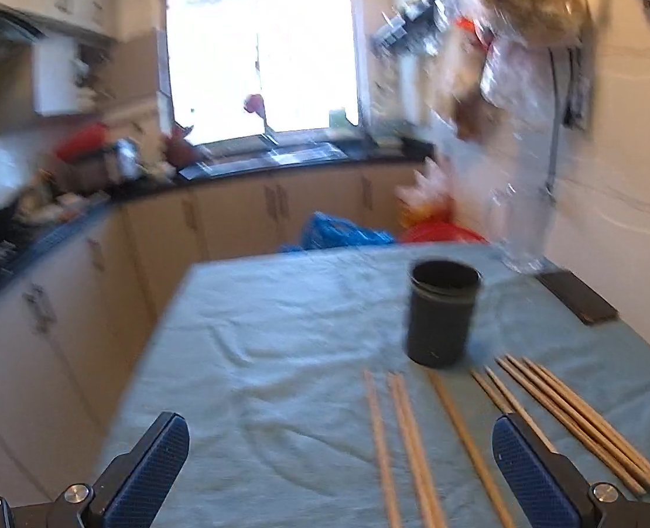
Along the camera's viewing axis, the point at (317,96) is 196.9 centimeters out.
From where the picture was taken, the point at (307,41) is about 183.9 centimeters away.
The point at (215,472) lies at a distance from the point at (307,41) of about 217.5 centimeters.
Seen from the camera, the point at (68,170) lies at a depth of 158.3 centimeters.
